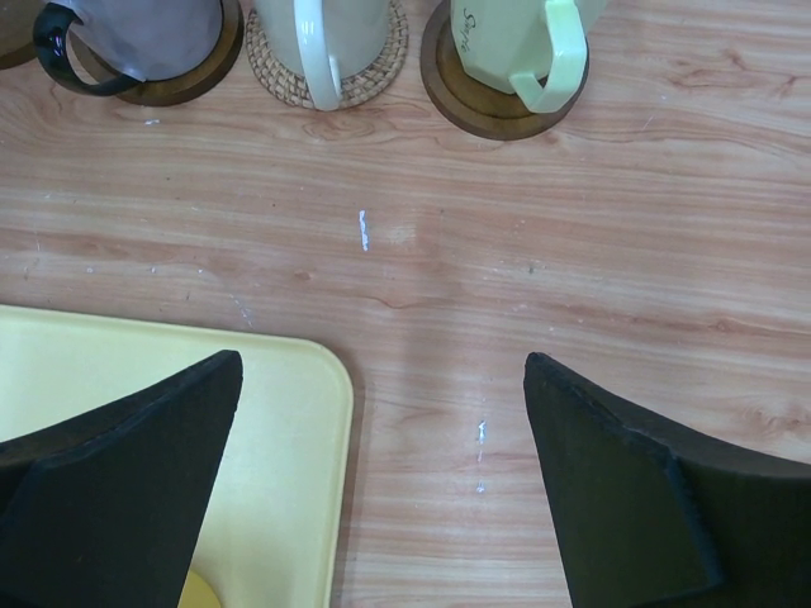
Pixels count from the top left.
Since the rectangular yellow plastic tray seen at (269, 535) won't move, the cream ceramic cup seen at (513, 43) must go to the left in the image to meet it.
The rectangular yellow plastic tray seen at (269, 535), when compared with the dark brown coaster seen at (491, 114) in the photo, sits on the left.
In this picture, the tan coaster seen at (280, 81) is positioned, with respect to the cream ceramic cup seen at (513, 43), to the left.
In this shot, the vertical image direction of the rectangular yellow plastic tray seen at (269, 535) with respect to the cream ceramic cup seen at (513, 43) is down.
